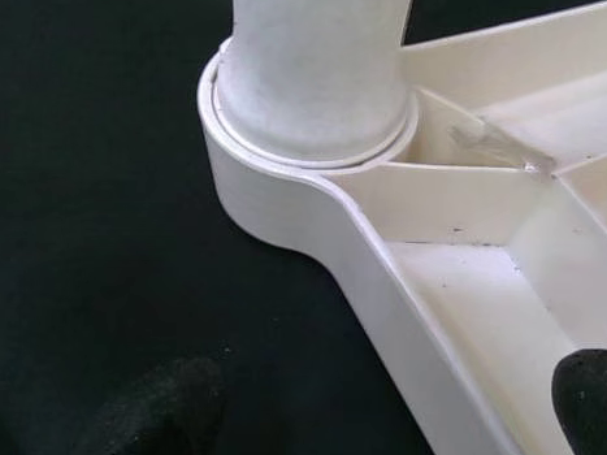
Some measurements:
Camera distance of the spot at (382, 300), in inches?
5.1

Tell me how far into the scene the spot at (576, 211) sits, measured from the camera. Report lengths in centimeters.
14.7

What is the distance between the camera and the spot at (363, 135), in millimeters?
142

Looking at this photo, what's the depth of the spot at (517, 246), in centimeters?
16.9

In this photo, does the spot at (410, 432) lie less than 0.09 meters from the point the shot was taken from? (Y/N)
N.

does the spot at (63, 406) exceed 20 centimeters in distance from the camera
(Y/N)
N.

